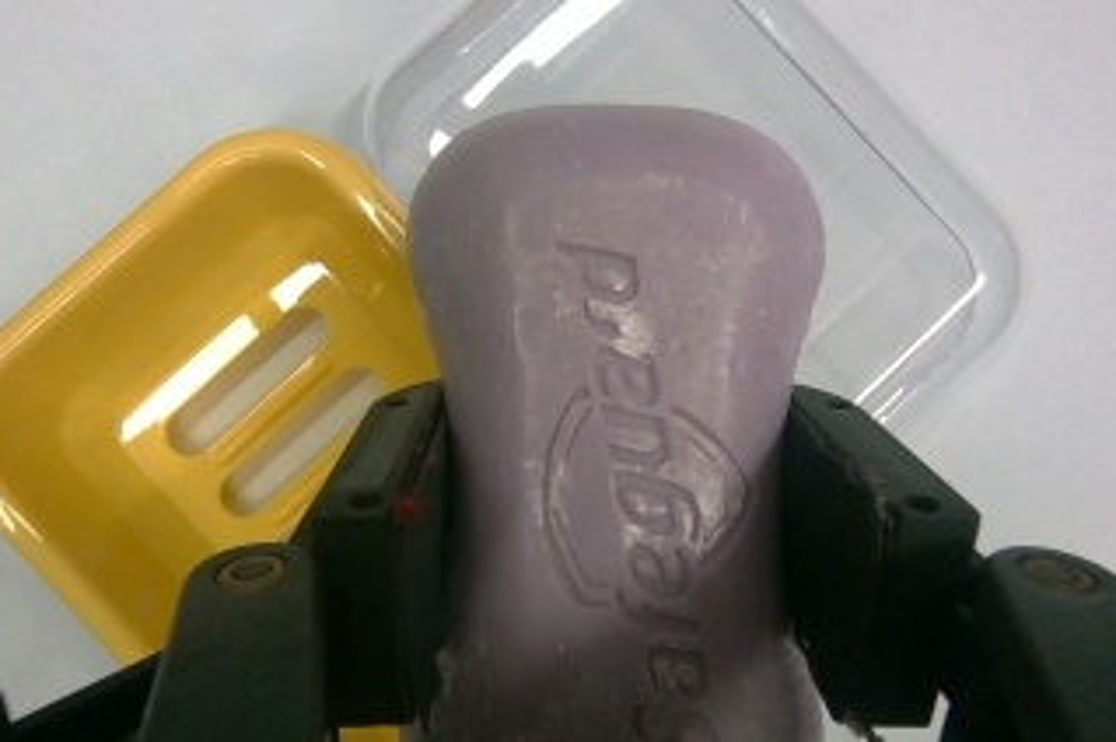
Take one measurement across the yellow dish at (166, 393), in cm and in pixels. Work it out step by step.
True size ≈ 8.9 cm
Edges: (16, 543), (396, 212)
Apparent size = √((396 - 16)² + (543 - 212)²) = 504 px
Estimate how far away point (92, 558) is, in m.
0.139
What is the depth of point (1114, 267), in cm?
17.9
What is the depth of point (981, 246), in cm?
17.8
